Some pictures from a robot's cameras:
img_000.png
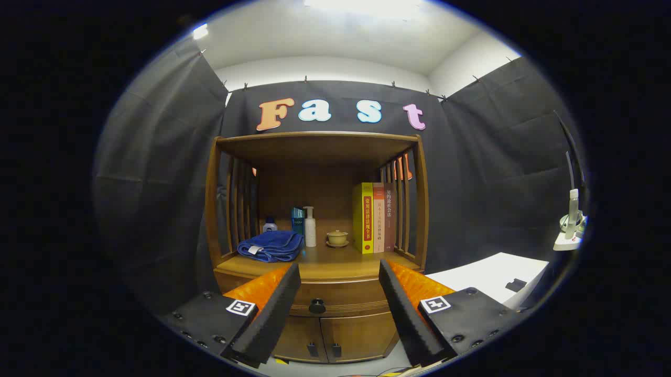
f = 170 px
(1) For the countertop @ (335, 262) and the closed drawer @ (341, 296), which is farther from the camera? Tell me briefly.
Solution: Looks like the countertop.
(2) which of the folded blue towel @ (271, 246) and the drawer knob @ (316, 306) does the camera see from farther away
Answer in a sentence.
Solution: The folded blue towel is the farther one.
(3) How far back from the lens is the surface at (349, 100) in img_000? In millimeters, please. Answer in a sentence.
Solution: I'd estimate 1122 millimetres.
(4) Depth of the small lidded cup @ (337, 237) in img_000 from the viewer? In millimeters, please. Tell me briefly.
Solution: Depth: 731 millimetres.
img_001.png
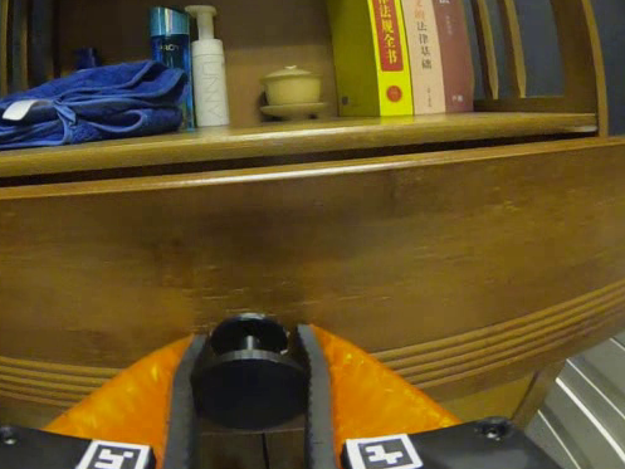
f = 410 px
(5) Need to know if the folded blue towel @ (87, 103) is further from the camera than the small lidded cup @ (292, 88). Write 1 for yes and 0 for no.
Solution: 0
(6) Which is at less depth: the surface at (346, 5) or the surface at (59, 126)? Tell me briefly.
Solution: The surface at (59, 126).
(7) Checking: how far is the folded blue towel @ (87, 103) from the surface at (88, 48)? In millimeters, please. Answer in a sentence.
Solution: My estimate is 314 millimetres.
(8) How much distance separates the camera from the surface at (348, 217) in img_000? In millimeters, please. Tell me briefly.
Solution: Somewhere near 821 millimetres.
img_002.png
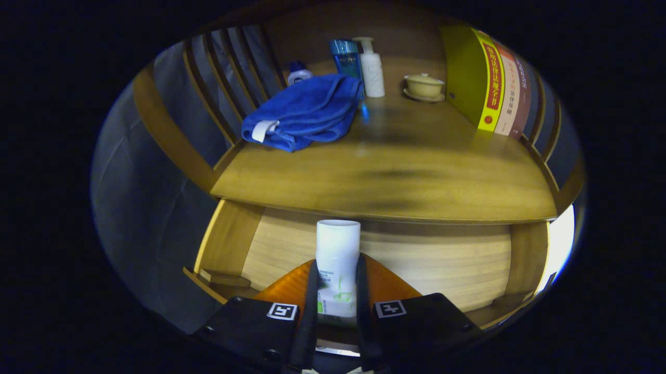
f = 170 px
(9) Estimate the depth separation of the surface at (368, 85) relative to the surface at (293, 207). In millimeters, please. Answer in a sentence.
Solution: I'd say 119 millimetres.
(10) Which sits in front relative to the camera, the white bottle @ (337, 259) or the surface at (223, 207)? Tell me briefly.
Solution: Looks like the white bottle @ (337, 259).
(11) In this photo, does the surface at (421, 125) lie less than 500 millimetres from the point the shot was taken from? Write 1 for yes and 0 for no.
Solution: 1
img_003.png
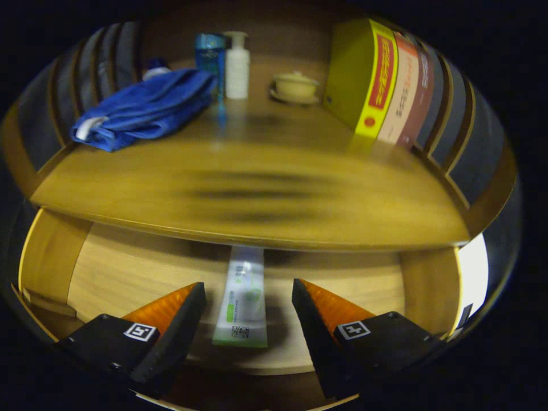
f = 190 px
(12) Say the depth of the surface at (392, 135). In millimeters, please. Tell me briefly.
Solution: Somewhere near 276 millimetres.
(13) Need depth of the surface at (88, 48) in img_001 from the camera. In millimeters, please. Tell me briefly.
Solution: Somewhere near 515 millimetres.
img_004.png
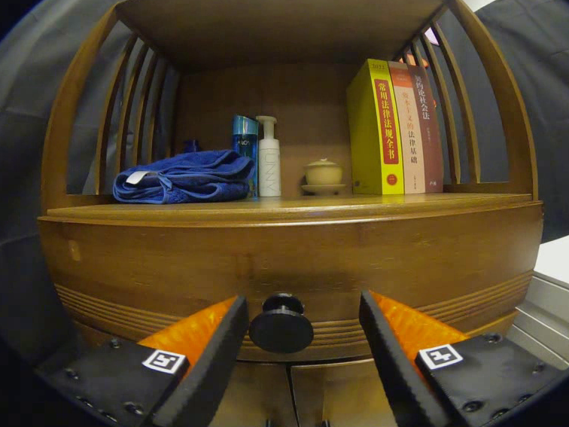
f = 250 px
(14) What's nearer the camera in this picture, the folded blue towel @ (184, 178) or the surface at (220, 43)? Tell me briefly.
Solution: Should be the folded blue towel @ (184, 178).
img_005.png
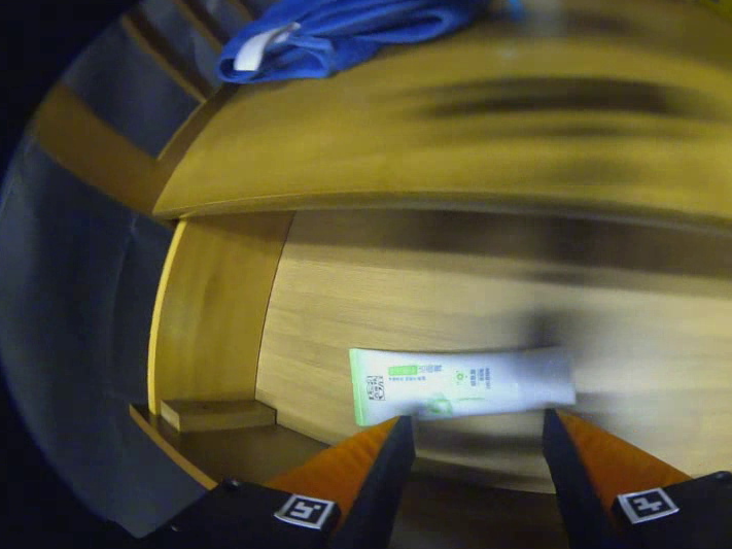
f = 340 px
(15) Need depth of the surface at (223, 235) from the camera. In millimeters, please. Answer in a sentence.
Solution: I'd estimate 266 millimetres.
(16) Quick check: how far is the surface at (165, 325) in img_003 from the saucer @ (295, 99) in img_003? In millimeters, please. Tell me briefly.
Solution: About 432 millimetres apart.
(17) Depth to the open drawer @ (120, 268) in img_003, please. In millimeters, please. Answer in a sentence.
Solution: The open drawer @ (120, 268) in img_003 sits about 168 millimetres away.
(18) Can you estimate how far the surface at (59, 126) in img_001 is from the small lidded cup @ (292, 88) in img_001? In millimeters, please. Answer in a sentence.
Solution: I get 349 millimetres.
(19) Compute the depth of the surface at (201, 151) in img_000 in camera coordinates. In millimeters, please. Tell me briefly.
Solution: Around 880 millimetres.
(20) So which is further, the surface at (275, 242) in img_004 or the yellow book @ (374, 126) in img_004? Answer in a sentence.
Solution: The yellow book @ (374, 126) in img_004 is the more distant one.
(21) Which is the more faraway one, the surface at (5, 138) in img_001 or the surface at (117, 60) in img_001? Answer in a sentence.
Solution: The surface at (117, 60) in img_001 is farther.
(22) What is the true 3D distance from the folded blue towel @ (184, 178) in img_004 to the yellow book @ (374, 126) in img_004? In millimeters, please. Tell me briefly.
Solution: Just about 350 millimetres.
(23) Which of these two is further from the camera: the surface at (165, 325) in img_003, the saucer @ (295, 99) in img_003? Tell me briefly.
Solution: the saucer @ (295, 99) in img_003
